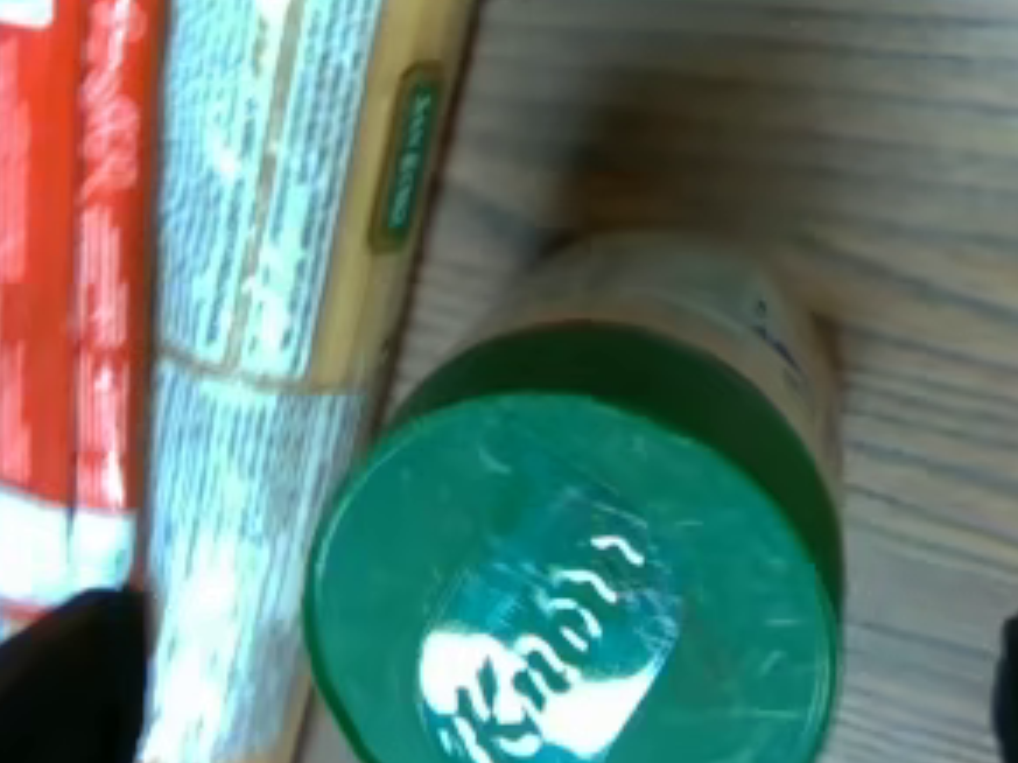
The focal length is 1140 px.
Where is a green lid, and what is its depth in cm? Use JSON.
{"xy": [571, 603], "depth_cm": 13.2}
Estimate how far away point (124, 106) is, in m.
0.176
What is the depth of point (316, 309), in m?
0.193
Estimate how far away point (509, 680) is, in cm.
13.5
